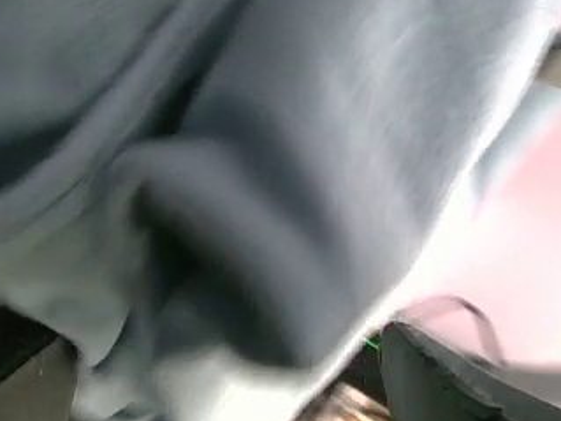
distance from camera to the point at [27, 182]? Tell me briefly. Depth: 8.6 cm.
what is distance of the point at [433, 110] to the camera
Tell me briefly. Somewhere near 10.3 cm.
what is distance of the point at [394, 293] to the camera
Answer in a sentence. It's about 9.8 cm away.
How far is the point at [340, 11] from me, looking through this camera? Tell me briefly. Maybe 9.6 cm.
